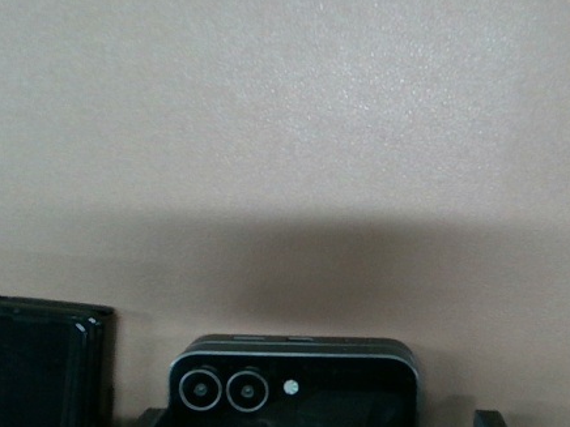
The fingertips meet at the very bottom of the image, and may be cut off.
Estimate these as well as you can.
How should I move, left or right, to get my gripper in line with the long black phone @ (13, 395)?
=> left
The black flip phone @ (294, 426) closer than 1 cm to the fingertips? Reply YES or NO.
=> NO
